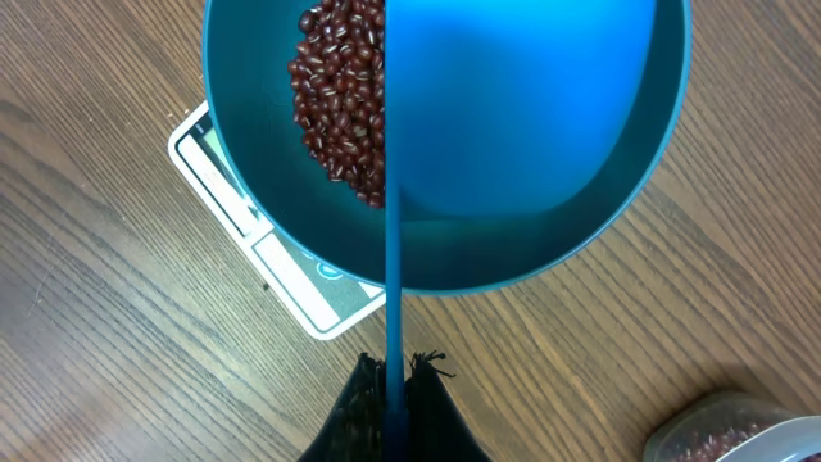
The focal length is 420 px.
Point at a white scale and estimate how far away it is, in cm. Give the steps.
Location: (329, 300)
Endpoints: (174, 131), (356, 323)
Size in the image = √((356 - 174)² + (323 - 131)²) = 265 px
Real size ≈ 15.3 cm
Depth = focal length · real size / size in the image = 420 · 15.3 / 265 = 24.2 cm
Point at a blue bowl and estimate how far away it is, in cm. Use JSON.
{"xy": [475, 254], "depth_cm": 17.4}
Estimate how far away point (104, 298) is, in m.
0.270
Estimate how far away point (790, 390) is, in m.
0.250
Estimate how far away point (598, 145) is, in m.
0.159
